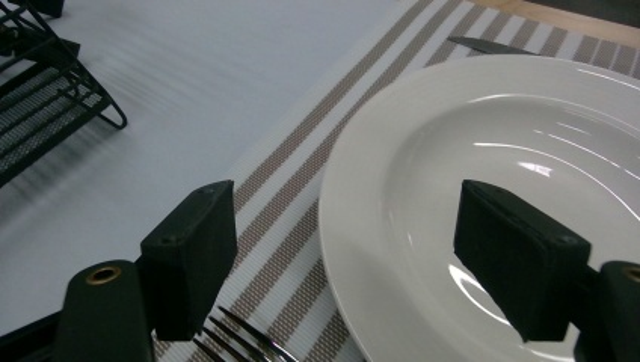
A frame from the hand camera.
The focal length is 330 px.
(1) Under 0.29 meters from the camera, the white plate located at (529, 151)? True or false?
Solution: True.
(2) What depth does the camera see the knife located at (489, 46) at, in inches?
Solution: 10.3 inches.
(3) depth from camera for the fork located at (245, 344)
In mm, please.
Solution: Estimated at 157 millimeters.
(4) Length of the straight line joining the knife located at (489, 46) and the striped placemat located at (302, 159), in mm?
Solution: Best guess: 181 millimeters.
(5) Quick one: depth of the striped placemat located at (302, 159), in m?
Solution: 0.214 meters, roughly.
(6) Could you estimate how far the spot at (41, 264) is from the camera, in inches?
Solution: The camera is 7.4 inches from the spot at (41, 264).
